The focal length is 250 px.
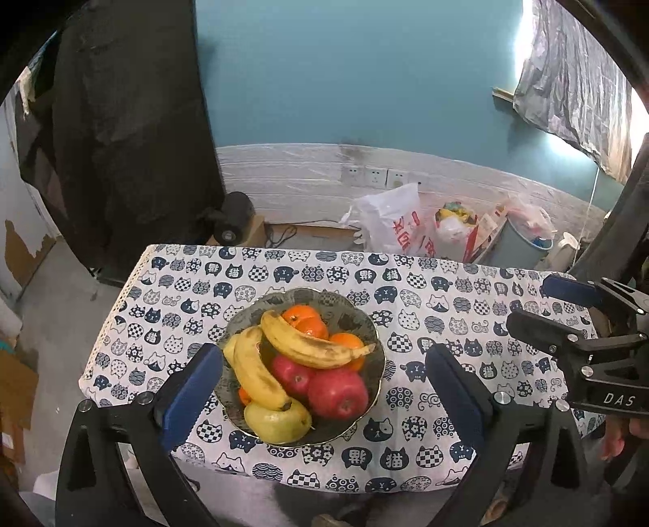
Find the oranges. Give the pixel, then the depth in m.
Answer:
(304,318), 0.333 m

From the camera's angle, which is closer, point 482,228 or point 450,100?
point 450,100

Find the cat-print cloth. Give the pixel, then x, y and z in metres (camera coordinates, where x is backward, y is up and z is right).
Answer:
[446,292], at (-0.436, -0.036, 0.236)

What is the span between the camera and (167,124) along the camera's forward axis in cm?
54.2

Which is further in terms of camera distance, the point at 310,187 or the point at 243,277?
the point at 310,187

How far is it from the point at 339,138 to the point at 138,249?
2.506 ft

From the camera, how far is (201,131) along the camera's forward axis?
717 millimetres

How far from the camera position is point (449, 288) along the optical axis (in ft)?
1.446

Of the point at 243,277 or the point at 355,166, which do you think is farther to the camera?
the point at 355,166

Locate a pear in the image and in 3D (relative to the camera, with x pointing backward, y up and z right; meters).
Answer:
(280, 422), at (-0.224, -0.155, -0.044)

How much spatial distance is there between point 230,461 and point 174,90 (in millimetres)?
922

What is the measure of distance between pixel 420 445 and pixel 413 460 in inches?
0.92

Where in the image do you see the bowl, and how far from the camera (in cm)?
(367,324), 35.4 cm

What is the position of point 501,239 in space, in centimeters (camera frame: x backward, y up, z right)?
(-82.1, 14.0, 72.8)

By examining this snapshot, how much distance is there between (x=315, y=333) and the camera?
31.2 cm

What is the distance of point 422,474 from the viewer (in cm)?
22.5

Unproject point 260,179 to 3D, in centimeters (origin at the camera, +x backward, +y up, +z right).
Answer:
(-94.2, 38.4, -25.6)

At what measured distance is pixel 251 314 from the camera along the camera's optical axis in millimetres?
398

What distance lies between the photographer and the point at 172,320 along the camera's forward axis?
415 mm

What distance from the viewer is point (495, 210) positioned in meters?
0.819

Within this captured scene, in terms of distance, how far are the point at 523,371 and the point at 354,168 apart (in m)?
0.829
